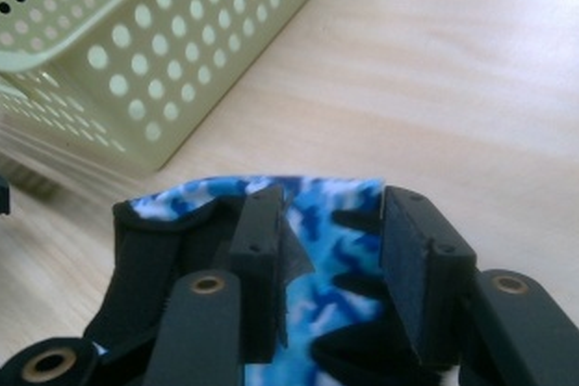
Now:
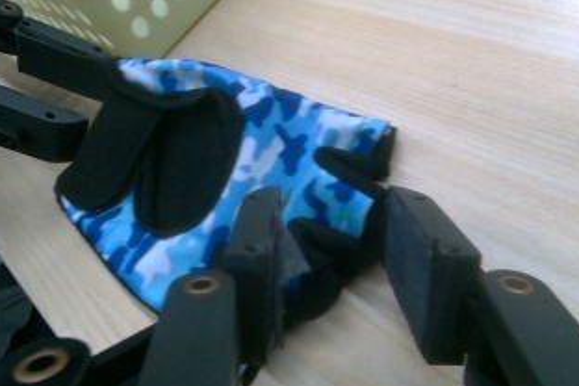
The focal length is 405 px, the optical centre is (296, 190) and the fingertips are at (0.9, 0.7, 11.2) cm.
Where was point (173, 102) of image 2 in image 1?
[189, 222]
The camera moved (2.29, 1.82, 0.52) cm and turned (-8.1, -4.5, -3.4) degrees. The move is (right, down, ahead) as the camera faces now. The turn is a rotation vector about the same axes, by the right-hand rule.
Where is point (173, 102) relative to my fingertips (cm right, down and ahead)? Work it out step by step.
In image 1: (189, 222)
Lens distortion: small
Without the rotation = (189, 222) rotated by (8.1, 4.5, 3.4) degrees = (222, 159)
Shift in y = 159 - 102 = 57 px
Pixels from centre = 159 - 190 = -31 px
Depth = (focal length · move down - pixels from centre · move ahead) / shift = (405 · 1.82 - (-31) · 0.52) / 57 = (737.1 - (-16.12)) / 57 = 753.22 / 57 = 13.2 cm
Right of the camera = (x - centre x) · depth / focal length = (173 - 296) · 13.2 / 405 = -4.0 cm
Down from the camera = (y - centre y) · depth / focal length = (102 - 190) · 13.2 / 405 = -2.9 cm
From the fingertips = (right, down, depth) - fingertips = (-4.0, -2.9, 13.2) - (0.9, 0.7, 11.2) = (-4.9, -3.6, 2.0) cm
Between the fingers? no
